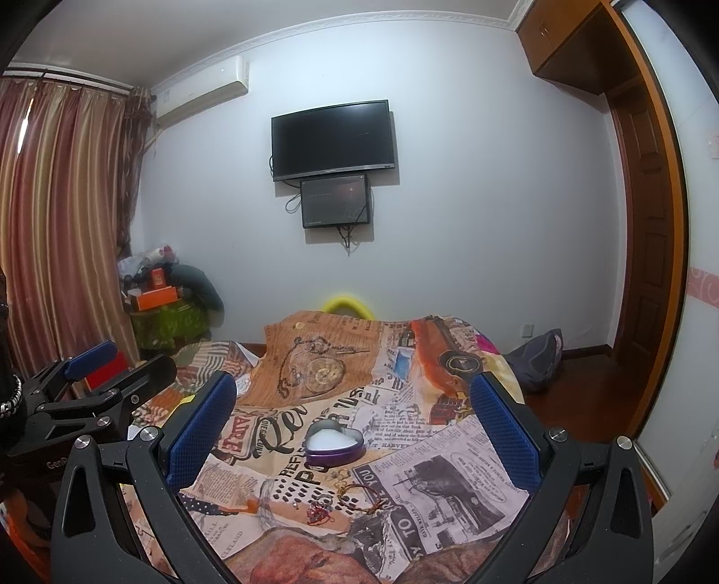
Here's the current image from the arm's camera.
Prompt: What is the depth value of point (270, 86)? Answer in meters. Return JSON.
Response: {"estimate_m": 1.43}

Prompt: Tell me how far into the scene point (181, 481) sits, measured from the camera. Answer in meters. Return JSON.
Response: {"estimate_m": 0.06}

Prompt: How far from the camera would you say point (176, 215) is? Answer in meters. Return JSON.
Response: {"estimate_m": 1.75}

